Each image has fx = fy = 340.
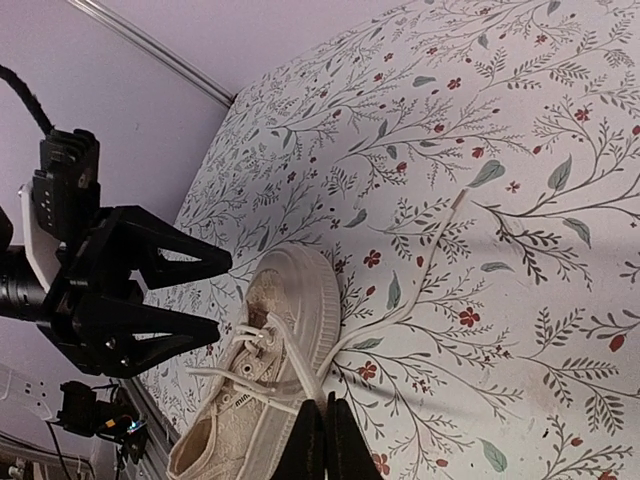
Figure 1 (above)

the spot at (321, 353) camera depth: 26.9 cm
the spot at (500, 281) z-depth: 20.7 cm
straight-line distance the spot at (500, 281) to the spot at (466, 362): 5.9 cm
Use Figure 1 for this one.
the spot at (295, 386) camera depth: 24.7 cm
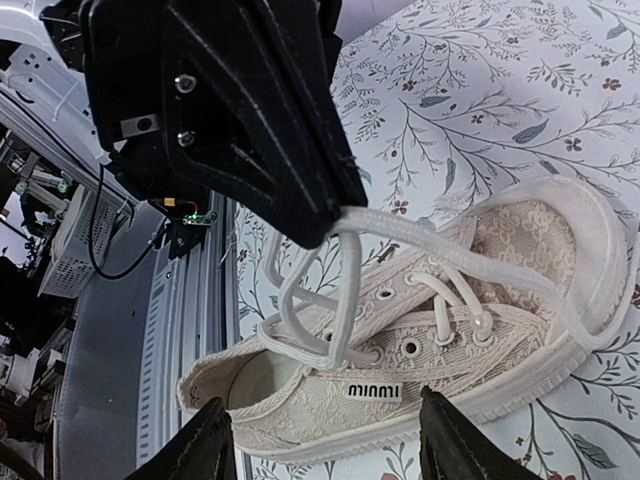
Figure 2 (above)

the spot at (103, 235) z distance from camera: 72.4 cm
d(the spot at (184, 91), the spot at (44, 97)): 36.2 cm
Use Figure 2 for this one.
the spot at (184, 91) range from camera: 9.1 cm
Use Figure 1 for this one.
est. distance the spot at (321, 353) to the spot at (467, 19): 41.2 cm
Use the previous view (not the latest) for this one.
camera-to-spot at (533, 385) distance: 16.3 cm
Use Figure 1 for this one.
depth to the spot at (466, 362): 20.0 cm
